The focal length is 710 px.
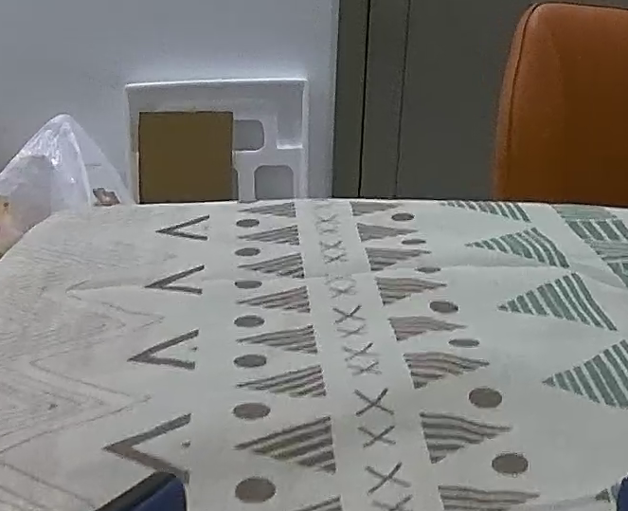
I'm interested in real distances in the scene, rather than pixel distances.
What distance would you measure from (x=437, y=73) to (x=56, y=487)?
1.60 m

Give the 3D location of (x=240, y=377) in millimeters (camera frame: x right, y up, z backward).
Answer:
(-41, -67, -384)

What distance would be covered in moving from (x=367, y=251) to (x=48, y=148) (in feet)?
4.29

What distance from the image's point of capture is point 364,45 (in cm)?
171.1

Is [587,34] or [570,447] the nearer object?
[570,447]

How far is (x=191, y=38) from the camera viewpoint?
170.0 cm

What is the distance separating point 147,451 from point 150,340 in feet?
0.34

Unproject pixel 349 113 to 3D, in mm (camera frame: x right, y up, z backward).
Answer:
(85, 365, -1787)

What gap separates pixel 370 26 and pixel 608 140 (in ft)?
3.25

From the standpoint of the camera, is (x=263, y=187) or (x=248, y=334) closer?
(x=248, y=334)

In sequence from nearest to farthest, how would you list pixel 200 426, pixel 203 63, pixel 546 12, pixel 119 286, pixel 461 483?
pixel 461 483 → pixel 200 426 → pixel 119 286 → pixel 546 12 → pixel 203 63

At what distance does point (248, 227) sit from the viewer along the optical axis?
0.56m

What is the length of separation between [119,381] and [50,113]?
1.57 meters

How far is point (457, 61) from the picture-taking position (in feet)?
5.66

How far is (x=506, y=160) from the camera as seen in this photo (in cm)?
75.3

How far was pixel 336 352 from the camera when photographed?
0.41 m

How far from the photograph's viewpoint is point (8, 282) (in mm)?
492

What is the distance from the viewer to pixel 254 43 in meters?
1.71

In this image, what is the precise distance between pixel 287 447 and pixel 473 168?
1608 mm

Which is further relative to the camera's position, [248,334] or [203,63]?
[203,63]

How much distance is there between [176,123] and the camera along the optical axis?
68.56 inches

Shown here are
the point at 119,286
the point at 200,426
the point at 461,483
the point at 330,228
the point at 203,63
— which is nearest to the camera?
the point at 461,483

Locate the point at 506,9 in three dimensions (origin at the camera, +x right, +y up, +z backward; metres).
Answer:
(0.469, 0.631, -1.662)
